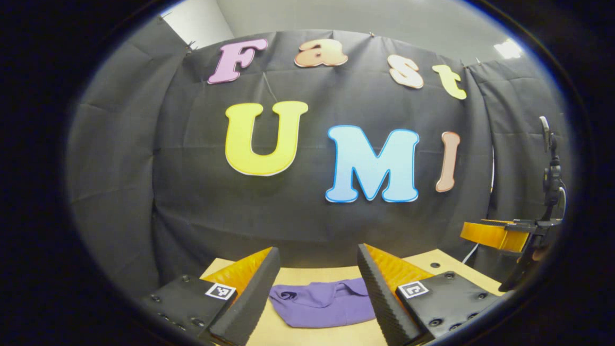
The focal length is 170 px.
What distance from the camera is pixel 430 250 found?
663 millimetres

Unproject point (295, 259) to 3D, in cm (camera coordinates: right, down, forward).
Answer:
(-5.9, 41.8, 64.0)

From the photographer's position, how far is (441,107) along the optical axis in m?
0.637

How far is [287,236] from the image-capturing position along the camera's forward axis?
2.109 feet

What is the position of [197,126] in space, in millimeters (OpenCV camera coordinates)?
(-561, -264, 703)

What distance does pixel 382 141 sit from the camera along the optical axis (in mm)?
637

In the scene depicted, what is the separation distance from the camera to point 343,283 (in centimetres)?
49.9

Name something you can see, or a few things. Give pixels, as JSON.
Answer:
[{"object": "purple garment", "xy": [322, 307]}, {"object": "light wooden table", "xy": [307, 343]}]

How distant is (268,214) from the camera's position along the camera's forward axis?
65.1 centimetres

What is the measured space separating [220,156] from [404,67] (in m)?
1.049

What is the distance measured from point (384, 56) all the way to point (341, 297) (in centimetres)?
125.4

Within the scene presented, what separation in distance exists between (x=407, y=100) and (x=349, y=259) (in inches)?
34.82

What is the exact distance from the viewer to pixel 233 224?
0.654 m

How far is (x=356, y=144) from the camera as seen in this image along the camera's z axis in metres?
0.634

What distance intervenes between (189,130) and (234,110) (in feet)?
0.927
